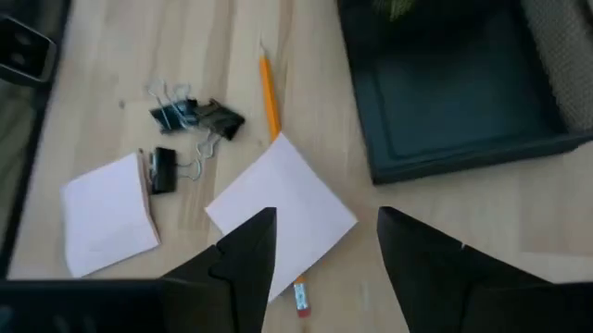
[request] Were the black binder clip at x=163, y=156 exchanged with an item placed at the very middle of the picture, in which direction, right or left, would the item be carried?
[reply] left
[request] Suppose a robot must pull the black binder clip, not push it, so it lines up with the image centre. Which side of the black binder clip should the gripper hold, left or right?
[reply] right
